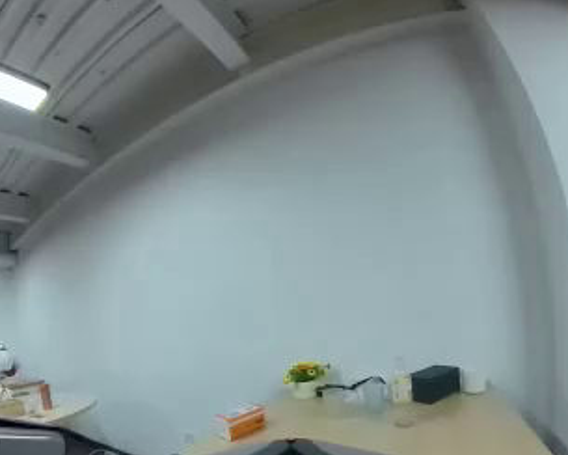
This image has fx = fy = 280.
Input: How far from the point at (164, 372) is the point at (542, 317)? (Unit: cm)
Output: Best guess: 215.5 cm.
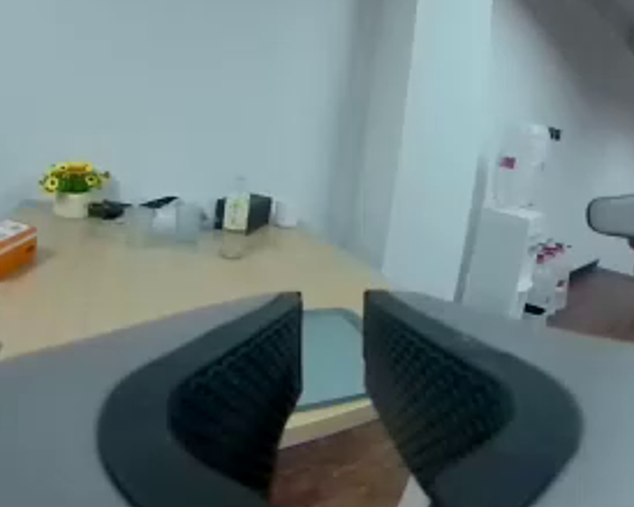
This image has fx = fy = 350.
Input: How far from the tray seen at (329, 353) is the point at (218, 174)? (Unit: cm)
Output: Best guess: 88.9 cm.
